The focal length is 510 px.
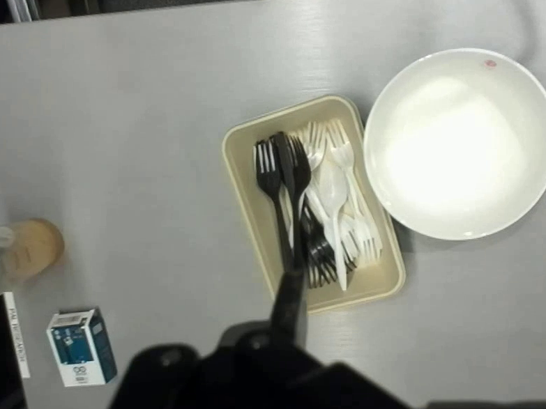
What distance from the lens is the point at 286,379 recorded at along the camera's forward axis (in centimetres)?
9.8

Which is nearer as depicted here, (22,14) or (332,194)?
(332,194)

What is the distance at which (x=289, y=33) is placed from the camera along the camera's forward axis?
564mm

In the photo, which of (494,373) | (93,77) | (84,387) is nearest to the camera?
(494,373)

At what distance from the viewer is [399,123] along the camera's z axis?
51.9 cm

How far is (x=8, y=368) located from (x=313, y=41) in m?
0.694

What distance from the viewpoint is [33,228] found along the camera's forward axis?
67.1cm

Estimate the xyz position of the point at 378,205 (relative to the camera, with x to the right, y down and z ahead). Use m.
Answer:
(0.114, 0.001, 0.539)

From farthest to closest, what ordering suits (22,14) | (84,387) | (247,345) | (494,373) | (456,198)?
(22,14) > (84,387) > (494,373) > (456,198) > (247,345)

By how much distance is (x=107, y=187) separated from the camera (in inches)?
26.29

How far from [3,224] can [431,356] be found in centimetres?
57.7

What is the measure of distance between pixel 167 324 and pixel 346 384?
0.625m

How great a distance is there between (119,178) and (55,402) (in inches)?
13.95

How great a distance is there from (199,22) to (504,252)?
1.391 ft

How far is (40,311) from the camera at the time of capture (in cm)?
74.0

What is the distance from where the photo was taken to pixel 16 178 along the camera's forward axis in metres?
0.705

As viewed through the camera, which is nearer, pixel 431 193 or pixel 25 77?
pixel 431 193

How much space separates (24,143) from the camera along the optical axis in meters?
0.690

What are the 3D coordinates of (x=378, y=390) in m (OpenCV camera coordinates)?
(0.019, 0.034, 0.090)

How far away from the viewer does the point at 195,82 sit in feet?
1.989

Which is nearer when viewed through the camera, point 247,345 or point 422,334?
point 247,345

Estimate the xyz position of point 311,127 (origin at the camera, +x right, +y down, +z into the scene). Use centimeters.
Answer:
(4.3, -8.4, 56.2)

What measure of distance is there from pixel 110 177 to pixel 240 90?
0.201 metres
